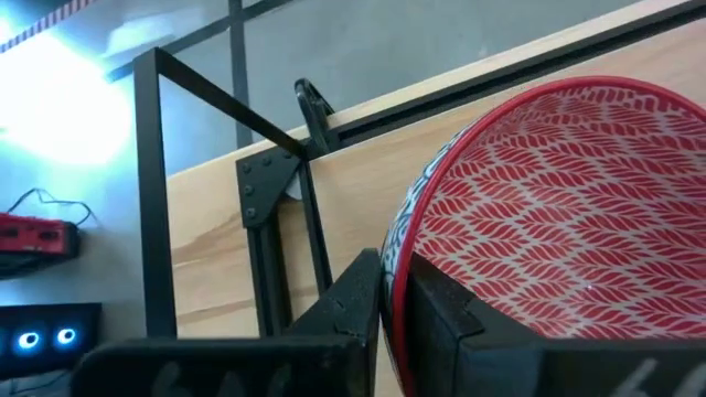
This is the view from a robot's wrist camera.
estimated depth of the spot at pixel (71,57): 214.5 cm.
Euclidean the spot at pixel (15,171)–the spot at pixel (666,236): 286.6 cm.
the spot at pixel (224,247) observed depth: 33.7 cm.
